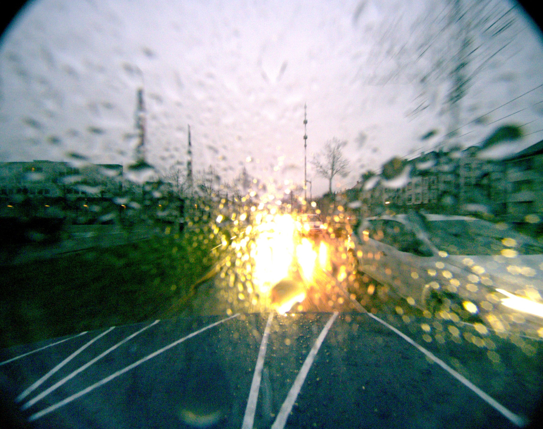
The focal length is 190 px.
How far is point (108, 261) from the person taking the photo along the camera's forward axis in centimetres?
657

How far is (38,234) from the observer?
33.3 feet

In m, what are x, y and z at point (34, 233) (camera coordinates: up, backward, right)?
(-0.98, -10.98, -13.71)

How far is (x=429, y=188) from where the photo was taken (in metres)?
45.8

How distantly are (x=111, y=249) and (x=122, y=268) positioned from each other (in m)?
4.25

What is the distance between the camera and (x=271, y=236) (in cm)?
1532

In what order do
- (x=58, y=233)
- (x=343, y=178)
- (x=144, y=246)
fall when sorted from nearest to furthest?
(x=144, y=246) < (x=58, y=233) < (x=343, y=178)

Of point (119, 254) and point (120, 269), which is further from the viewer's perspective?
point (119, 254)

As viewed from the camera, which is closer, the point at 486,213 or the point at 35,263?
the point at 35,263

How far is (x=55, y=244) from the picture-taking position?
10.5m

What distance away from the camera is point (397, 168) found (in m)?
57.2

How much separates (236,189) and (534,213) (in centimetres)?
4502

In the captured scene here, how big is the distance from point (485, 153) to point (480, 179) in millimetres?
6096

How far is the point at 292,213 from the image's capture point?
52776mm

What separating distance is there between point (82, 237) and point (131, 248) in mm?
8420

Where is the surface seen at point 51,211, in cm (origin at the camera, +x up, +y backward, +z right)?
(135, -4866, -5654)

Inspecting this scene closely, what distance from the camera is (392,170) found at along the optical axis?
59315mm

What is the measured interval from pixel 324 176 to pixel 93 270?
1738 centimetres

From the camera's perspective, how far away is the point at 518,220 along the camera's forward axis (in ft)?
95.8

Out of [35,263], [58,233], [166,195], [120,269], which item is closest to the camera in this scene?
[120,269]

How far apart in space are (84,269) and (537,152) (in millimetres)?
48750

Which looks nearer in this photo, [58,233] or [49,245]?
[49,245]

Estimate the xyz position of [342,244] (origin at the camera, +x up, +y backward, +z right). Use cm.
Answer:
(-149, -1004, 370)
